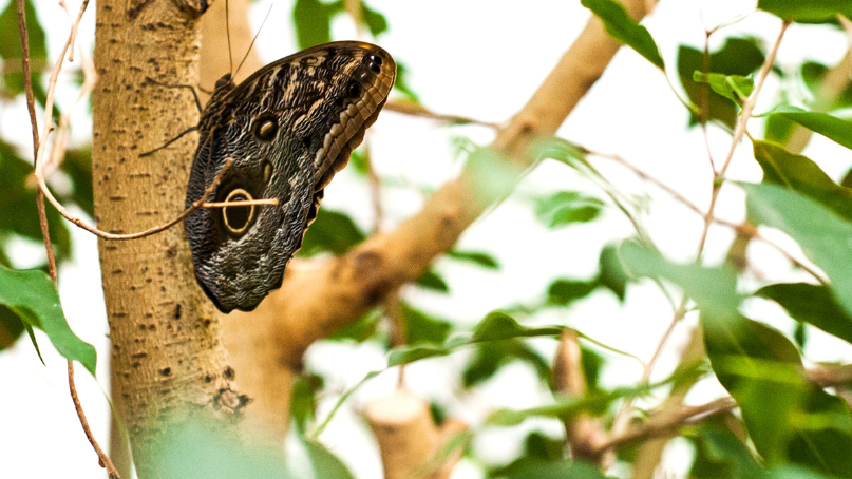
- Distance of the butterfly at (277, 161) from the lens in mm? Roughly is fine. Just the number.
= 317
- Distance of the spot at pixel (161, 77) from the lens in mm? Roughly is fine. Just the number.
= 318
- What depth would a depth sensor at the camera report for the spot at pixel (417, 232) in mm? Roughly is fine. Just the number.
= 436
